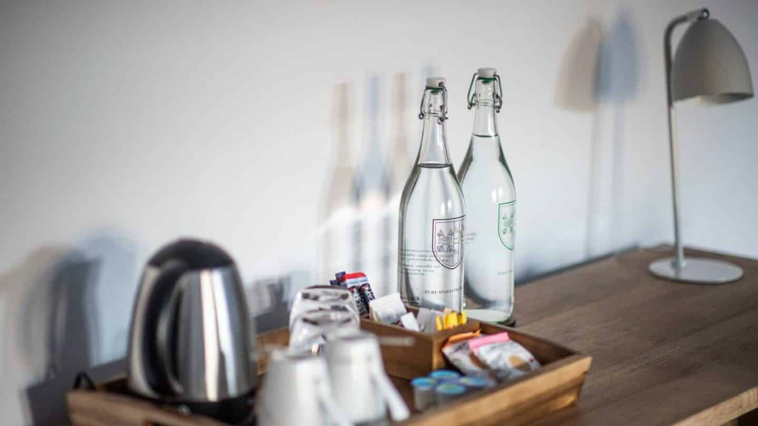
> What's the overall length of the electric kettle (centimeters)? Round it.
The object referred to as the electric kettle is roughly 17 centimeters long.
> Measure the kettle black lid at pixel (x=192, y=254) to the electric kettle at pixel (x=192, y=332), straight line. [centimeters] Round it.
Measured in 3D, the distance from the kettle black lid at pixel (x=192, y=254) to the electric kettle at pixel (x=192, y=332) is 8 centimeters.
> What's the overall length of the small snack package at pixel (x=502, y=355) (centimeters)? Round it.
The maximum extent of the small snack package at pixel (x=502, y=355) is roughly 11 centimeters.
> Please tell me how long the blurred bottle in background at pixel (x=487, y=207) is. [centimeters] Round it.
Along its longest axis, the blurred bottle in background at pixel (x=487, y=207) measures 33 centimeters.
